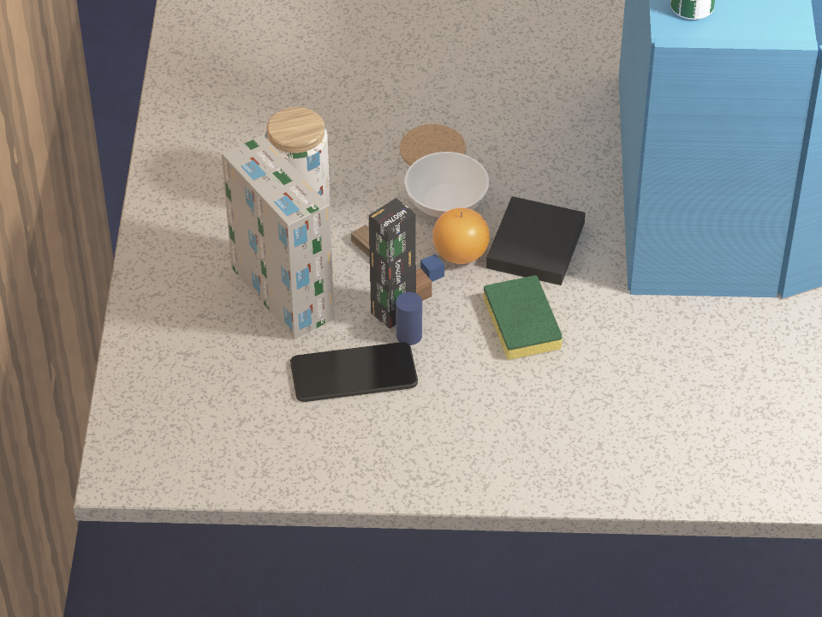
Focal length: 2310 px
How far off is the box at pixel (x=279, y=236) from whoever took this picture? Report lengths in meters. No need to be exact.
2.9
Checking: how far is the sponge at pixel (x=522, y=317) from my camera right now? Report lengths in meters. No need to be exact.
3.0
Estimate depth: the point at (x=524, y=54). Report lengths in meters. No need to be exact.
3.4
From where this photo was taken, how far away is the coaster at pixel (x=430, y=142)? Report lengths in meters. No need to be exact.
3.2
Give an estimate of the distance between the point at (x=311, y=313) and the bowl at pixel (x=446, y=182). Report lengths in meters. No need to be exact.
0.3
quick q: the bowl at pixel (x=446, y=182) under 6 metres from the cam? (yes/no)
Yes
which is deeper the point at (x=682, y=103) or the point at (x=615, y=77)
point at (x=615, y=77)
